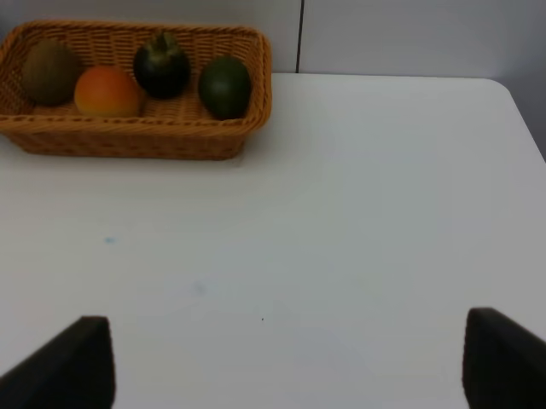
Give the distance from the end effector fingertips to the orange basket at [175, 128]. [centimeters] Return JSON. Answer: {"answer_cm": 39.1}
